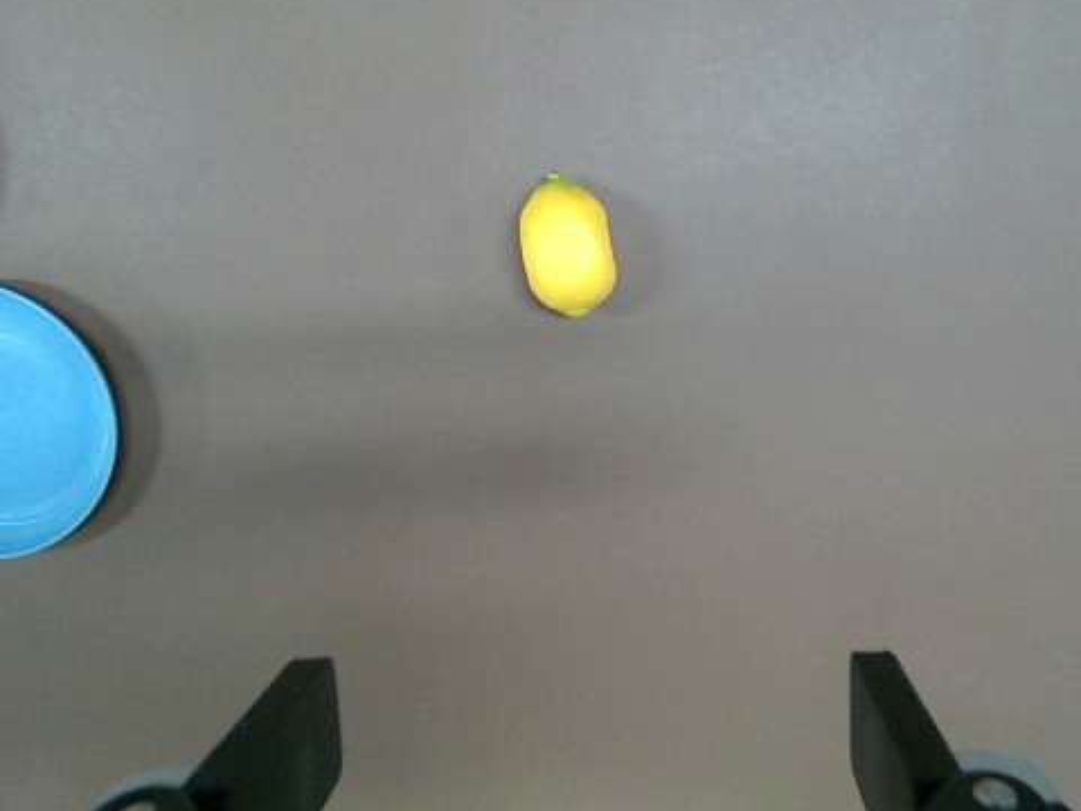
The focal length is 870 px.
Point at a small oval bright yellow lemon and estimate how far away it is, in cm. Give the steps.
Location: (566, 242)
Endpoints: (553, 174), (579, 315)
Size in the image = sqrt((579 - 553)^2 + (315 - 174)^2) = 143 px
True size ≈ 9.2 cm
Depth = focal length * true size / size in the image = 870 * 9.2 / 143 = 56.0 cm
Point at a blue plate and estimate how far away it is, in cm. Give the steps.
Location: (21, 399)
Endpoints: (22, 296), (22, 555)
Size in the image = 555 - 296 = 259 px
True size ≈ 18.5 cm
Depth = focal length * true size / size in the image = 870 * 18.5 / 259 = 62.1 cm
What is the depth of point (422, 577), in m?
0.64
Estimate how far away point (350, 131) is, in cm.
58.0
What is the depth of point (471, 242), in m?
0.59
